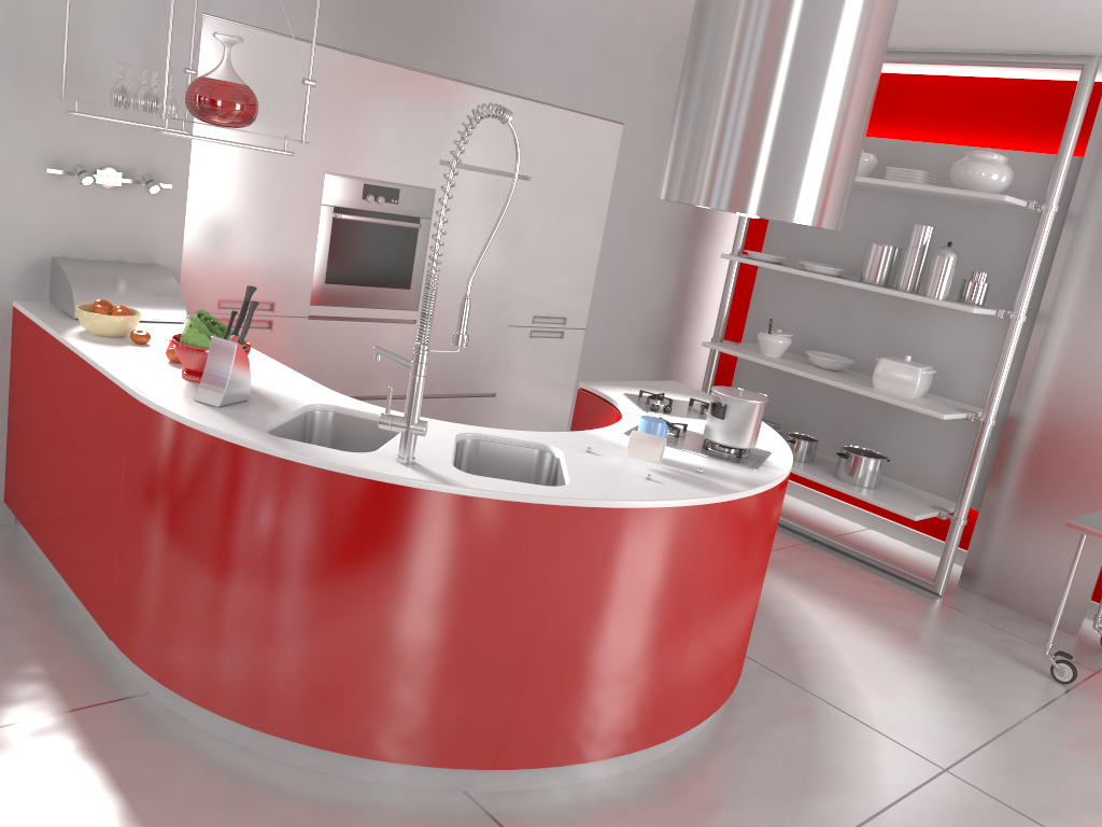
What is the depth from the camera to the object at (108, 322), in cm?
326.4
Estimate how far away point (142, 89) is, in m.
3.159
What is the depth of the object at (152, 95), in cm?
312.1
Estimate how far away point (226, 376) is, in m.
2.656
